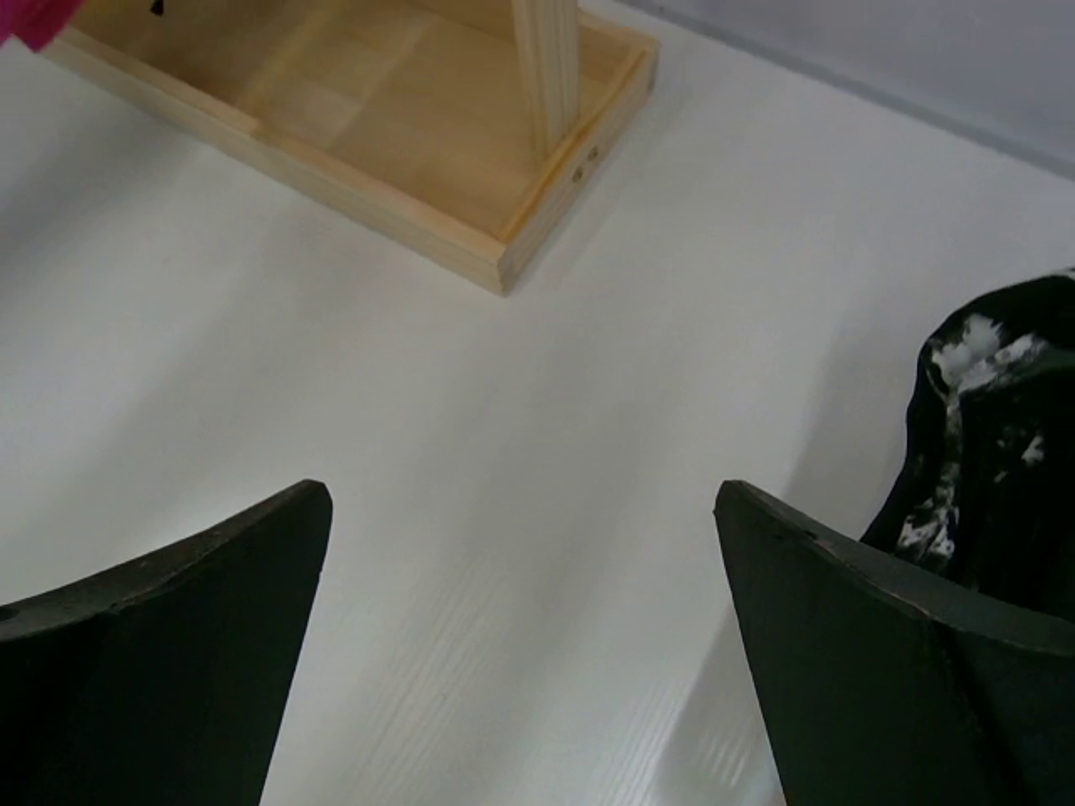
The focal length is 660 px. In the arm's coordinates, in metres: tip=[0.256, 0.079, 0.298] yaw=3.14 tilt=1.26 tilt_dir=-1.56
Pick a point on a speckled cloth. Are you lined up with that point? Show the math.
Speckled cloth: at (980, 511)
Spot straight below the gripper: (546, 613)
Error right in the picture: about 0.200 m
Error up in the picture: about 0.030 m
Picture right, in the arm's axes = (cos(yaw), sin(yaw)) = (cos(3.14), sin(3.14)) = (-1.000, 0.002)
Picture up, in the arm's axes = (-sin(yaw), cos(yaw)) = (-0.002, -1.000)
Move = error right * picture right + error up * picture up = 0.200 * (-1.000, 0.002) + 0.030 * (-0.002, -1.000) = (-0.200, -0.030) m
Target = tip + move = (0.256, 0.079) + (-0.200, -0.030) = (0.056, 0.049) m
Distance to move = sqrt((-0.200)^2 + (-0.030)^2) = 0.202 m
Lined up (within 0.02 m)? 0.202 >= 0.02, so no
